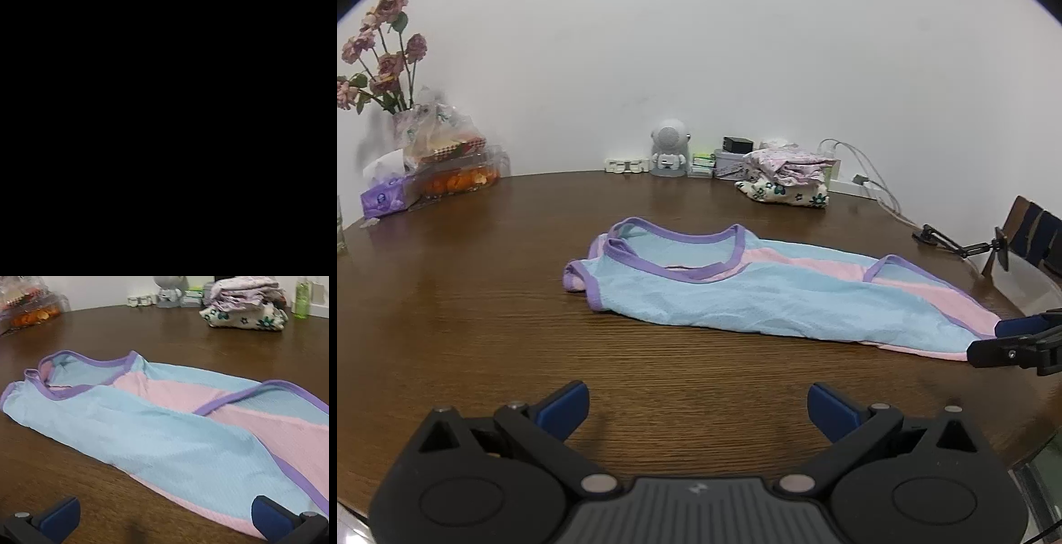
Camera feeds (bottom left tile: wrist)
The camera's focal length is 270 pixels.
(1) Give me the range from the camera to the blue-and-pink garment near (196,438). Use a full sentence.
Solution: In this image, the depth of the blue-and-pink garment near (196,438) is roughly 253 millimeters.
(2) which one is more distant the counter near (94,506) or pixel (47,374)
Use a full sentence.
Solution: In terms of distance to the camera, between the counter near (94,506) and pixel (47,374) the larger belongs to pixel (47,374).
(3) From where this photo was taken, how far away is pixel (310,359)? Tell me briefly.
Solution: The scene depth at pixel (310,359) is 385 millimeters.
